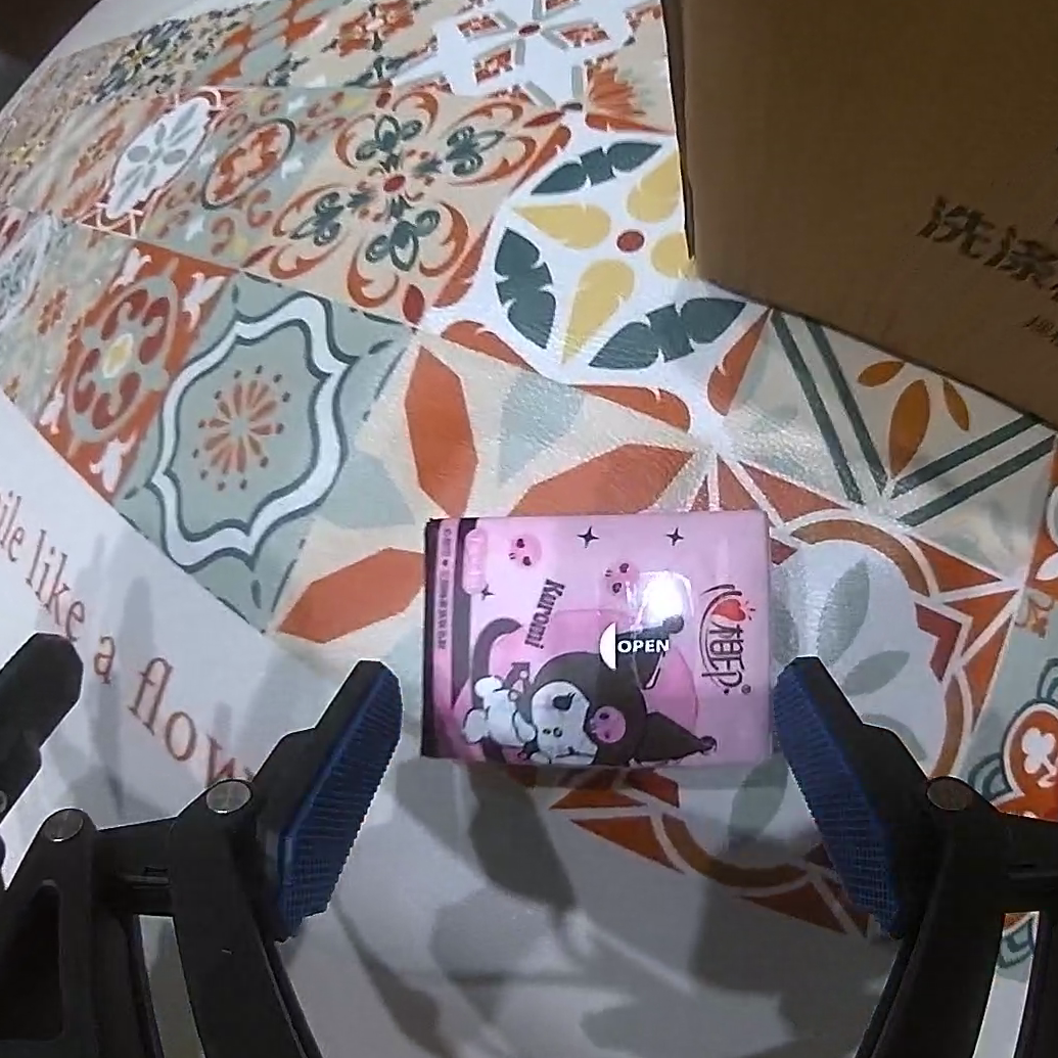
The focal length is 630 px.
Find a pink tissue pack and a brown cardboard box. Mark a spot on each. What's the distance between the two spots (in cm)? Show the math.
Pink tissue pack: pixel (595, 634), depth ~ 11.9 cm
Brown cardboard box: pixel (1016, 100), depth ~ 6.4 cm
Offset across the image ~ 10.7 cm
Depth offset = 11.9 - 6.4 = 5.5 cm
Straight-line distance = sqrt(offset across the image**2 + depth offset**2) = sqrt(10.7**2 + 5.5**2) = 12.0 cm
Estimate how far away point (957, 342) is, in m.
0.131
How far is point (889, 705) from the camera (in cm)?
13.2
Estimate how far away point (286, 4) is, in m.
0.267
